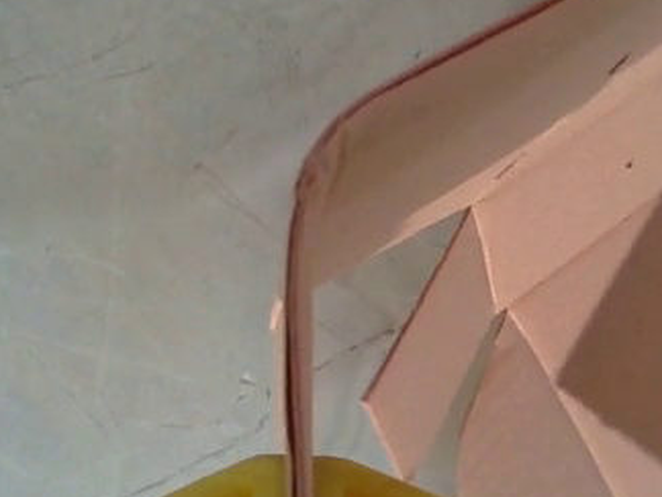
How do the spot at pixel (7, 111) and the spot at pixel (579, 264) compare, which is closer to the camera? Use a full sentence.
Answer: Between the spot at pixel (579, 264) and the spot at pixel (7, 111), the nearer to the camera turns out to be the spot at pixel (7, 111).
If I'm looking through this camera, how far away is the spot at pixel (415, 15) in inches? Use a full sentence.
Answer: The picture puts the spot at pixel (415, 15) at a depth of 7.2 inches.
Distance of the spot at pixel (595, 232) from the lens in inches? Use a full sentence.
Answer: The spot at pixel (595, 232) lies at roughly 7.9 inches from the camera.
Do you think the spot at pixel (29, 461) or the spot at pixel (419, 493) is closer to the camera? Use a full sentence.
Answer: Of the spot at pixel (29, 461) and the spot at pixel (419, 493), the one in front from the camera's view is the spot at pixel (419, 493).
